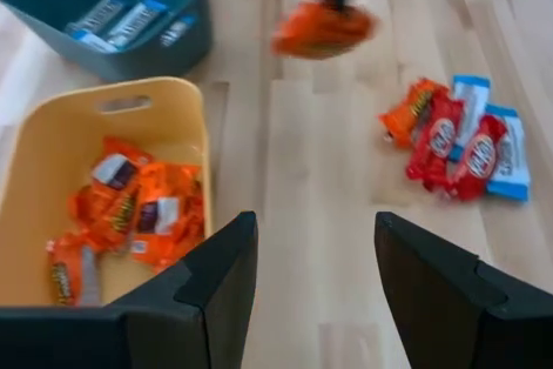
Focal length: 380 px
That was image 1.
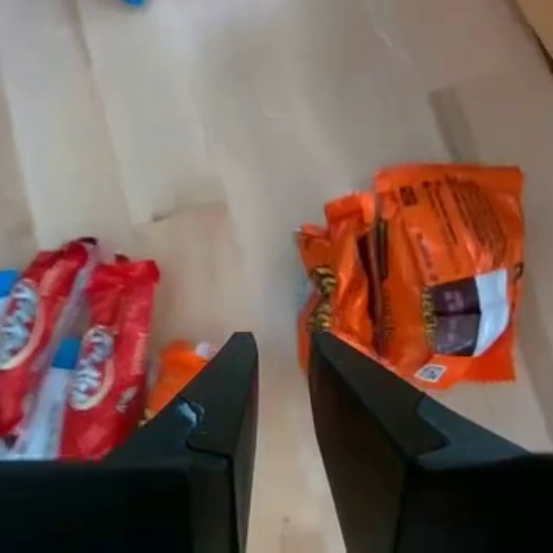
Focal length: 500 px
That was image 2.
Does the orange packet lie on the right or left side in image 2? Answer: right
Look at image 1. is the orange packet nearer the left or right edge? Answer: right
